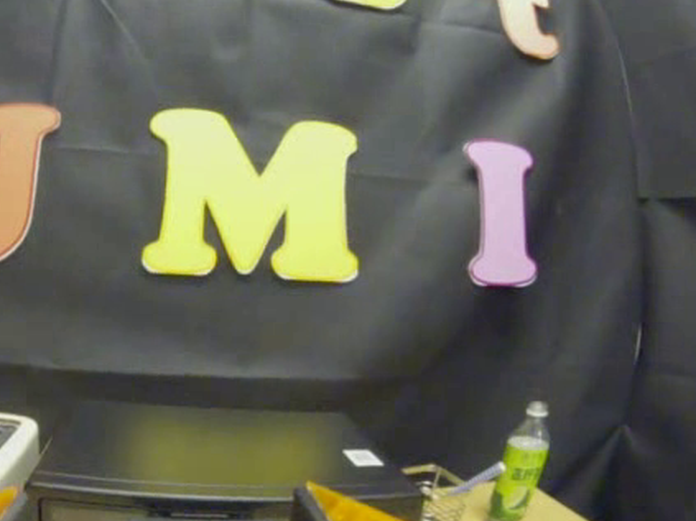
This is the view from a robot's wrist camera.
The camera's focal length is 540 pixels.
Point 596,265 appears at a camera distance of 43 inches.
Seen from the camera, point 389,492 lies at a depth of 16 inches.
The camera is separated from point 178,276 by 31 inches.
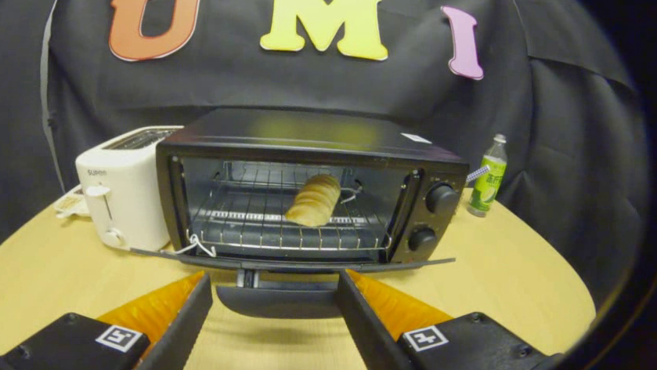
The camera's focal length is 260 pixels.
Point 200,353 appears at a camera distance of 7 inches.
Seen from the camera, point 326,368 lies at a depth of 7 inches.
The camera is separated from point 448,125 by 29 inches.
